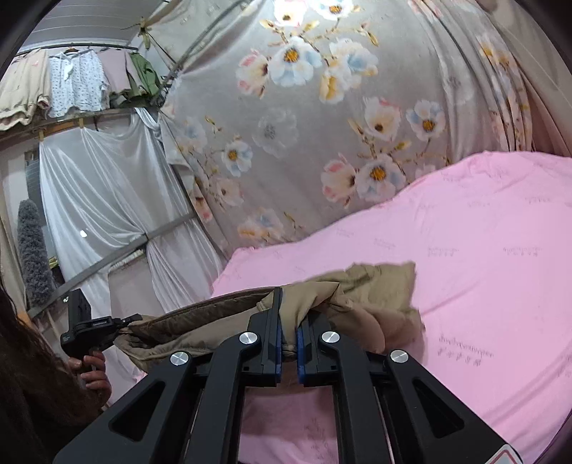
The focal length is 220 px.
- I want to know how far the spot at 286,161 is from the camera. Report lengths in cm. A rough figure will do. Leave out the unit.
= 92
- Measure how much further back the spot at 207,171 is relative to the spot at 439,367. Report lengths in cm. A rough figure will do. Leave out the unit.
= 86
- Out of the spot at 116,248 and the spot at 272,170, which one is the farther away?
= spot at 272,170
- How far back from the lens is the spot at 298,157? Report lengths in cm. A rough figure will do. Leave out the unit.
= 89
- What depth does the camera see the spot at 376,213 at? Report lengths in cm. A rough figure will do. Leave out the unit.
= 85
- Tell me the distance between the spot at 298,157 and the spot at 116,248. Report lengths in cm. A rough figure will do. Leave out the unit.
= 86
